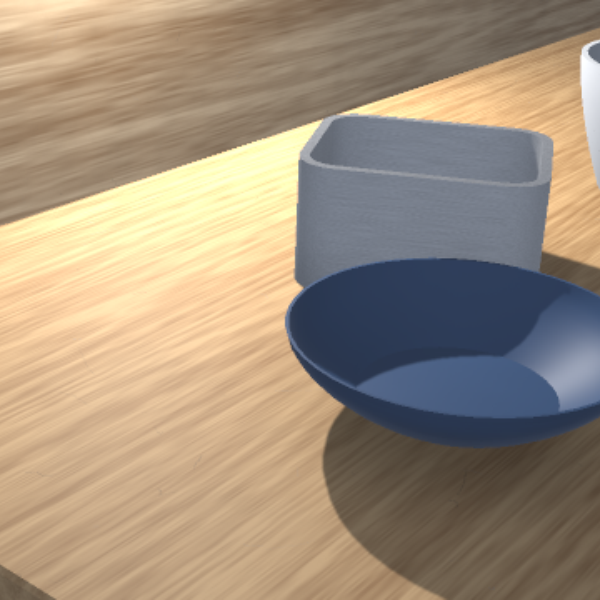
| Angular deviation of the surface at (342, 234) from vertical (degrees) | 0° |
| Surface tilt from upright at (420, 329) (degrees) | 55° |
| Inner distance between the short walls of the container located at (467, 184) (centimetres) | 13 centimeters |
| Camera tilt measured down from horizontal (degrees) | 25° |
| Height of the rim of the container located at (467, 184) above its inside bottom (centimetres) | 7 centimeters |
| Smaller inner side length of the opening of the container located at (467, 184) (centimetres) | 10 centimeters |
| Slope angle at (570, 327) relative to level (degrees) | 46° |
